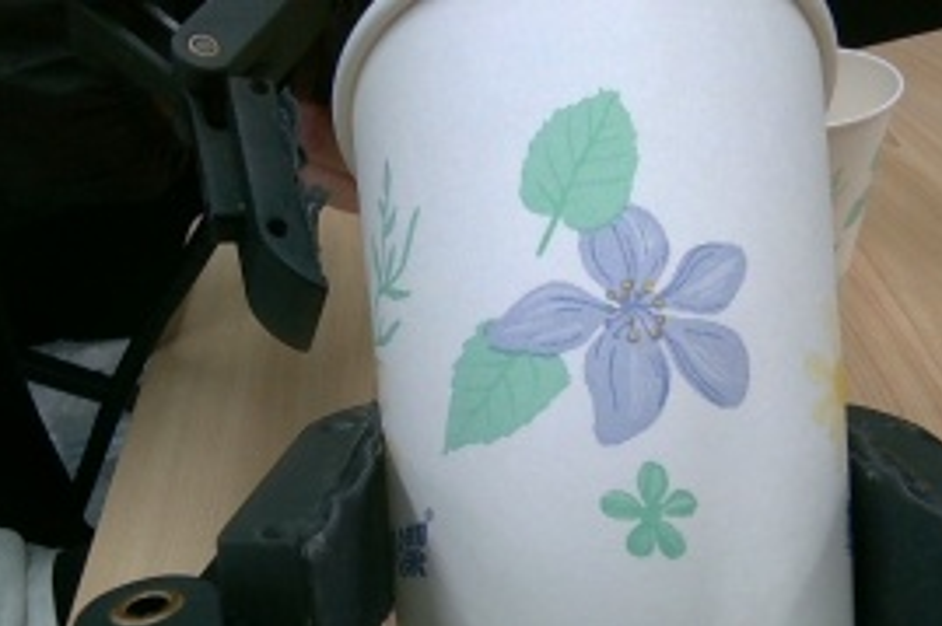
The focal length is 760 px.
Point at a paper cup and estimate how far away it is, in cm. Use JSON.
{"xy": [579, 134], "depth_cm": 7.7}
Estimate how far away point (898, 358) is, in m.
0.295
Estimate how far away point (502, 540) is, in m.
0.078
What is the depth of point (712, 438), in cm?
7.6
